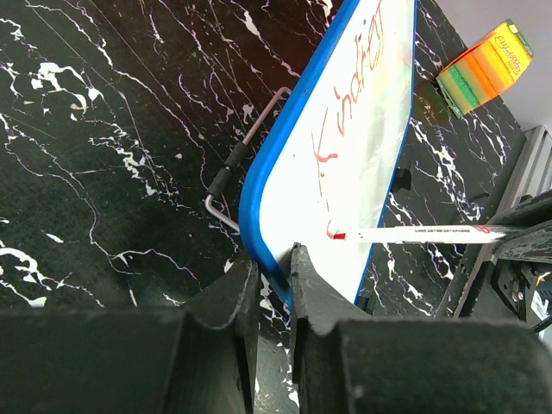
gripper pushed 6.6 cm where it points... still short of the whiteboard at (321, 172)? Write 1 for yes and 0 for no.
=> 0
distance gripper fingertips→the marker at (451, 235)?
=> 10.2 cm
Should the end effector go left or right so it's aligned with the whiteboard at (321, 172)?
=> right
